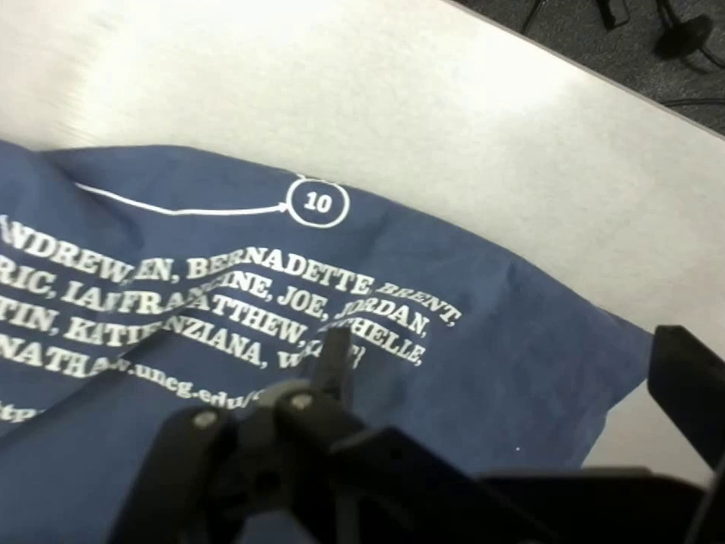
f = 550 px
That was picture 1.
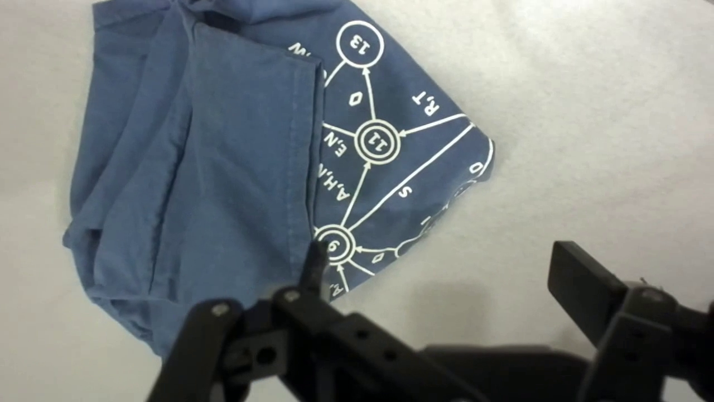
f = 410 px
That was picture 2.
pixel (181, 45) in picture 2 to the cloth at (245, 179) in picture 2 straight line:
98mm
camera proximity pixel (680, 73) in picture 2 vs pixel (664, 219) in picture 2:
pixel (680, 73) in picture 2
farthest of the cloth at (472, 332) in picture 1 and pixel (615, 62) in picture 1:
pixel (615, 62) in picture 1
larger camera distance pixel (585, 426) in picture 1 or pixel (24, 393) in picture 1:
pixel (585, 426) in picture 1
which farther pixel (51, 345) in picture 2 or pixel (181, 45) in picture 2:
pixel (51, 345) in picture 2
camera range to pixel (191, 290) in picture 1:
282mm
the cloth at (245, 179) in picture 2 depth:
274mm
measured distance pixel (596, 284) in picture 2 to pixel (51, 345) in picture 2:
500mm
